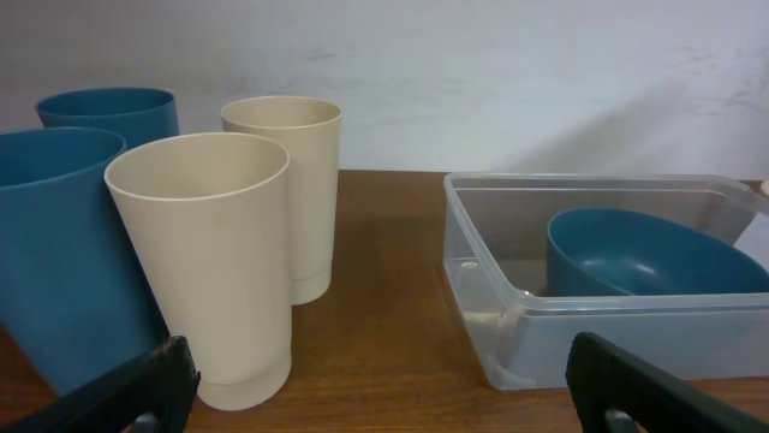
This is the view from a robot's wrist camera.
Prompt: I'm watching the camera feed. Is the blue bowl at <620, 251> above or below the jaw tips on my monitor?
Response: Above

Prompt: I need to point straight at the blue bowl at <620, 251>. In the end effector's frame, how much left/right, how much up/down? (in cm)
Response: 24.6 centimetres right, then 13.9 centimetres down

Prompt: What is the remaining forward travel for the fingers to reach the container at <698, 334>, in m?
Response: Around 0.128 metres

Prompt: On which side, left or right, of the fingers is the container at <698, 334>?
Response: Right

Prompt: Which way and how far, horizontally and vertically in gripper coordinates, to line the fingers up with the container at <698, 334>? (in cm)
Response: 21.1 centimetres right, then 11.3 centimetres down

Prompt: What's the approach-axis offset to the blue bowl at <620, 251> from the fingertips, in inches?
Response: Around 11.0 inches

